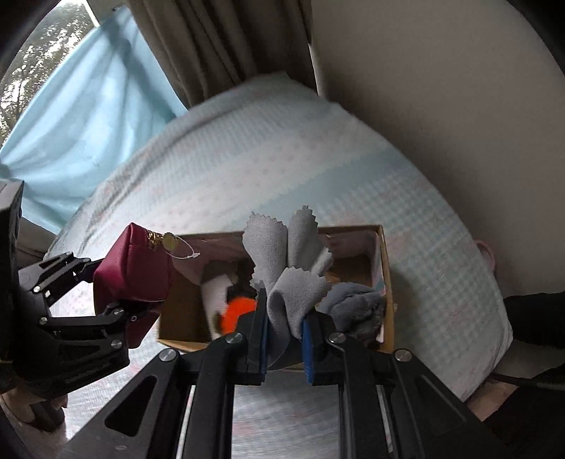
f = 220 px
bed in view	Yes
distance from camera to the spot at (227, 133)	53.5 centimeters
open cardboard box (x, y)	(387, 282)
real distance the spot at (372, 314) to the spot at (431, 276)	17.3 centimeters
